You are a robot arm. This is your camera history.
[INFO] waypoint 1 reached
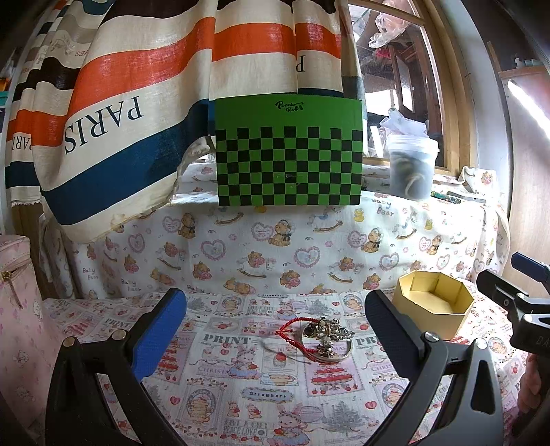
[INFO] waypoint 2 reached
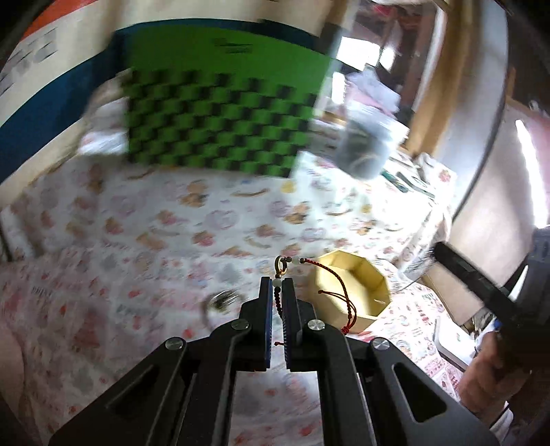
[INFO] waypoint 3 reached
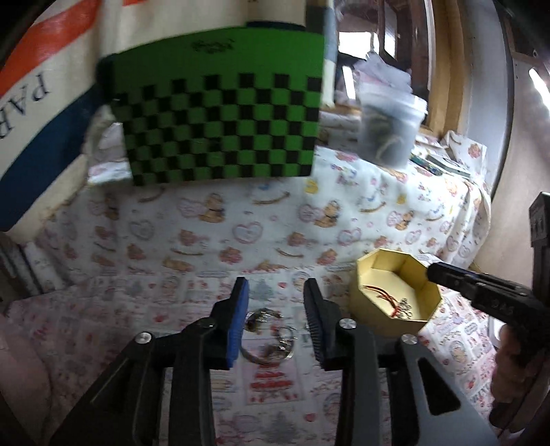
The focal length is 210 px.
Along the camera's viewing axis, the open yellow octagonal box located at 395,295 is 24 cm out.
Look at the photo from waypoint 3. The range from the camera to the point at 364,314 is 21 cm.
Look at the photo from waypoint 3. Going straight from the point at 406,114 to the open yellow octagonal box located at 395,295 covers 23 cm.
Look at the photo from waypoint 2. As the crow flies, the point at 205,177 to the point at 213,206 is 4 cm.
